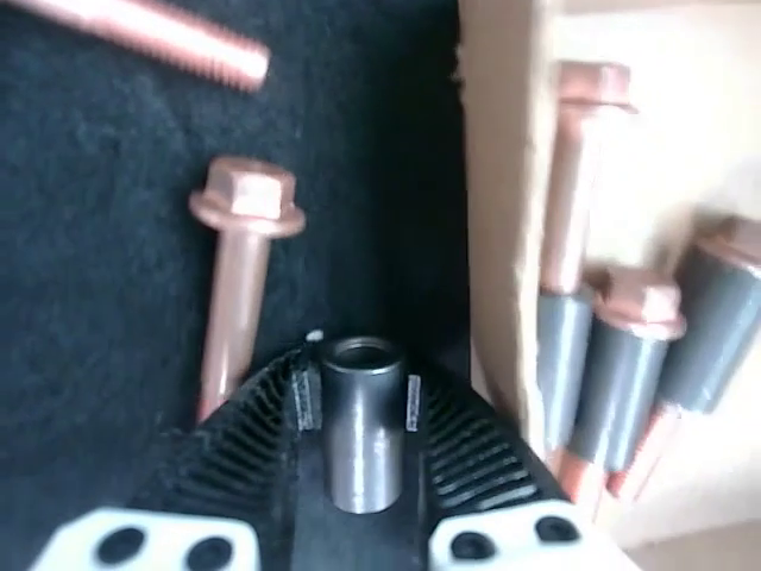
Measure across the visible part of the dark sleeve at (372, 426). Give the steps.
Physical size ≈ 4.1 cm
Edges: (368, 337), (377, 512)
Apparent size = √((377 - 368)² + (512 - 337)²) = 175 px
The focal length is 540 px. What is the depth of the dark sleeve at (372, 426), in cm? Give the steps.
Distance from the camera = focal length × physical size / apparent size = 540 × 4.1 / 175 = 12.7 cm
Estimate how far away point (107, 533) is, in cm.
7.4
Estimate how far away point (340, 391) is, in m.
0.118
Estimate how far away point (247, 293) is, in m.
0.116
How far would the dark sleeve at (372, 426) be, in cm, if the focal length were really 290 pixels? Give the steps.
Distance from the camera = focal length × physical size / apparent size = 290 × 4.1 / 175 = 6.8 cm
